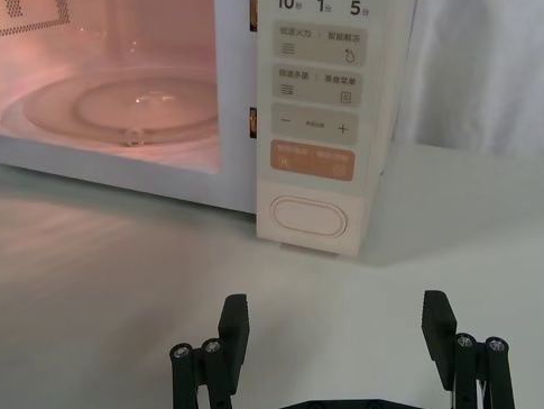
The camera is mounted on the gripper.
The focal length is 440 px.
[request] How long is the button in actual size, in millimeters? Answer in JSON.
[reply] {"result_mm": 58}
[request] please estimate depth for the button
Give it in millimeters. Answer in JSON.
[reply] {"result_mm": 328}
